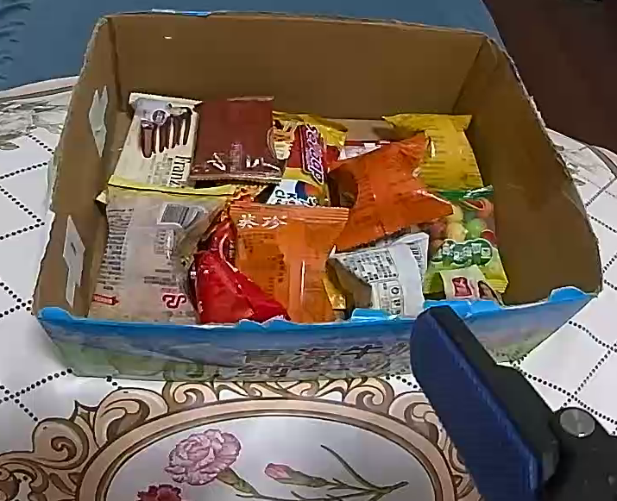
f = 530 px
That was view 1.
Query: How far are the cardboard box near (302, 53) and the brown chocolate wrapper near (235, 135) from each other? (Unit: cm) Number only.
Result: 9.4
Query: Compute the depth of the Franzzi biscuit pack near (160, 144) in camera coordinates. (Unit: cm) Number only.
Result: 39.4
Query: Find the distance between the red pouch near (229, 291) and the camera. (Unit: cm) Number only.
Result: 31.9
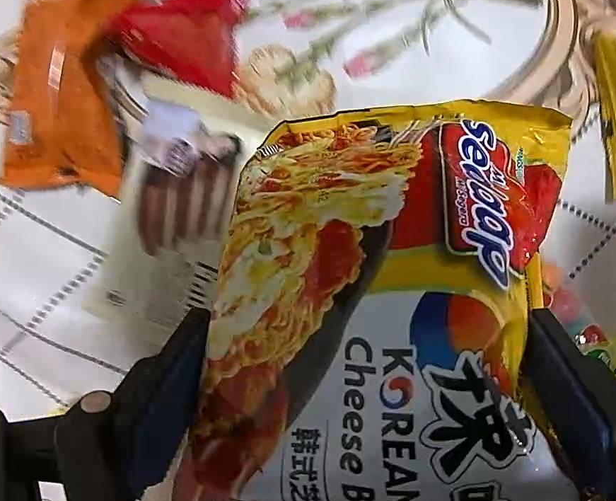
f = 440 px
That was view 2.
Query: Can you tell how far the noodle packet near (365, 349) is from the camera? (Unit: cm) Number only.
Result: 8.1
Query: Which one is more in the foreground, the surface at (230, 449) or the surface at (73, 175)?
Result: surface at (230, 449)
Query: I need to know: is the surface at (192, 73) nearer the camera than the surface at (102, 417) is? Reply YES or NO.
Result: NO
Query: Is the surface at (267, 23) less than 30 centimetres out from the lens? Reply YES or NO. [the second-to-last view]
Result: NO
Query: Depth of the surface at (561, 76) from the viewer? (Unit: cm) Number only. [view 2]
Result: 16.5
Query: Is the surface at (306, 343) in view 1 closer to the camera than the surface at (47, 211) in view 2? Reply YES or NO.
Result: NO
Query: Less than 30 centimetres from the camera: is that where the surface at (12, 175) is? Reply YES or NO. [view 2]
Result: YES
